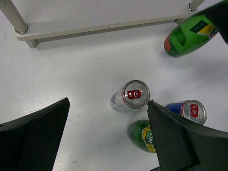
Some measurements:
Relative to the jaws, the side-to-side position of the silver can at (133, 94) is 4 centimetres to the right.
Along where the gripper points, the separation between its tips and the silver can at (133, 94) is 6 centimetres.
